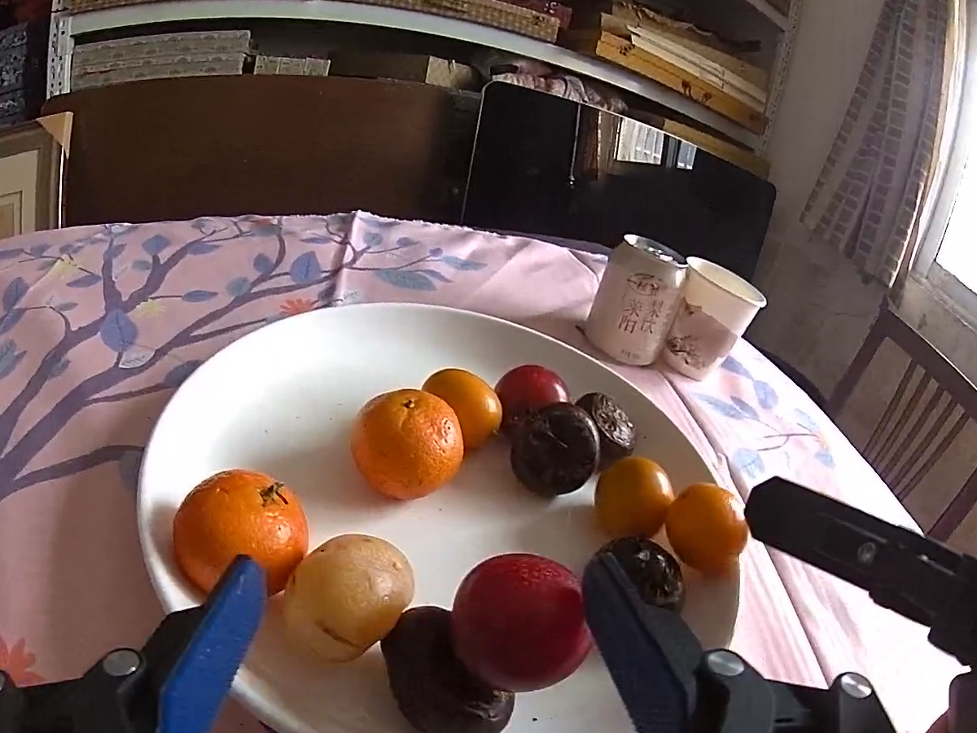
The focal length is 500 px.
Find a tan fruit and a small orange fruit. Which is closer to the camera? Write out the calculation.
Tan fruit: at (349, 597), depth ≈ 13.3 cm
Small orange fruit: at (466, 408), depth ≈ 22.5 cm
Depths: 13.3 < 22.5
Closer to the camera: tan fruit
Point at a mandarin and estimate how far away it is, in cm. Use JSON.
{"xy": [242, 528], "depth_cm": 14.2}
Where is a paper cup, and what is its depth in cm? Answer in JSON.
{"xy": [714, 326], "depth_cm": 33.1}
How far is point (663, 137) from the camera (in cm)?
94.7
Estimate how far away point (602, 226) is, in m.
1.064
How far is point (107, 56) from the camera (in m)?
0.661
